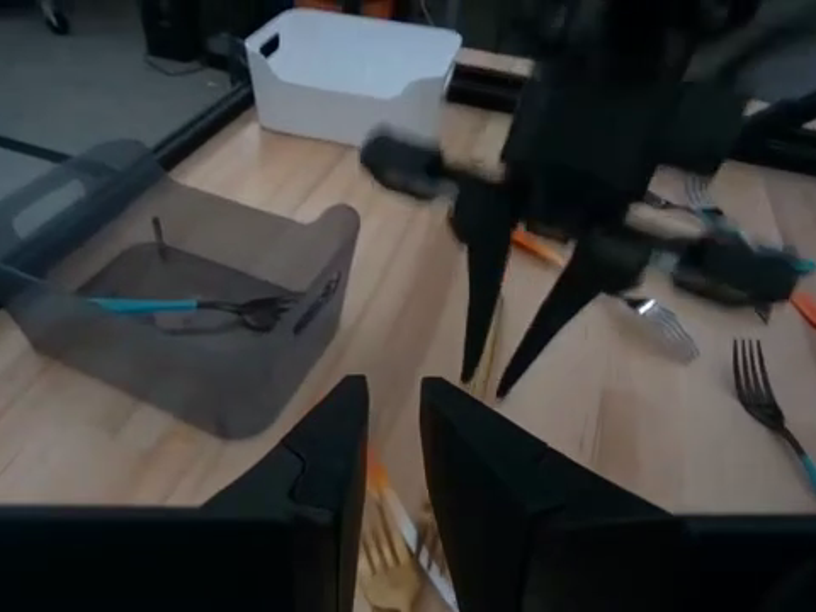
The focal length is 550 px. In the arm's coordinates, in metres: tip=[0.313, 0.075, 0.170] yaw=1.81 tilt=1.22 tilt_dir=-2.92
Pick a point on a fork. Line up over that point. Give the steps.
Fork: pixel (748, 364)
Spot straight below the gripper: below the picture
Offset right in the picture ≈ 0.258 m
Offset up in the picture ≈ 0.180 m
Picture right, in the arm's axes = (cos(yaw), sin(yaw)) = (cos(1.81), sin(1.81)) = (-0.237, 0.972)
Picture up, in the arm's axes = (-sin(yaw), cos(yaw)) = (-0.972, -0.237)
Move = offset right * picture right + offset up * picture up = 0.258 * (-0.237, 0.972) + 0.180 * (-0.972, -0.237) = (-0.236, 0.208) m
New position = tip + move = (0.313, 0.075) + (-0.236, 0.208) = (0.077, 0.283) m
Length of the move = sqrt((-0.236)^2 + 0.208^2) = 0.315 m
Lined up to begin with (within 0.02 m)? 0.315 >= 0.02, so no
